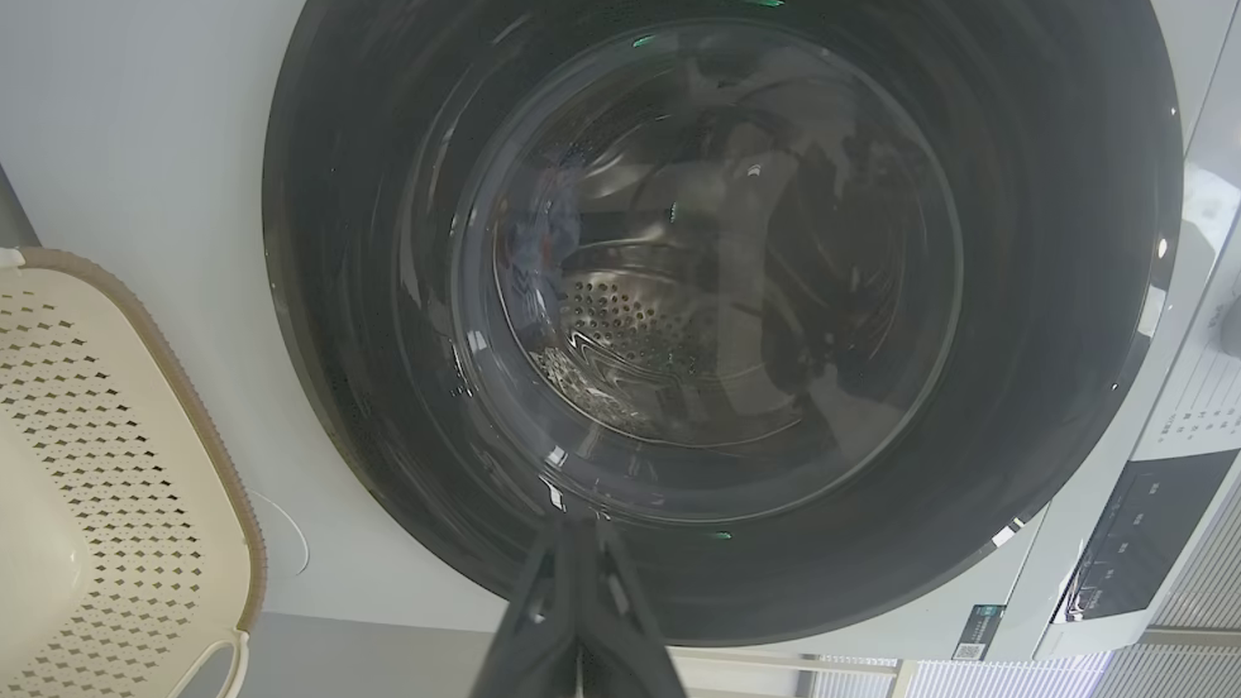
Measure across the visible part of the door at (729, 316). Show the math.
Real size ≈ 41.9 cm
Edges: (280, 316), (1137, 316)
Size in the image = 1137 - 280 = 857 px
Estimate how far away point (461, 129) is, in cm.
30.0
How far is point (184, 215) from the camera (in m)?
0.355
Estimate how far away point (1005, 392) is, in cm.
31.5
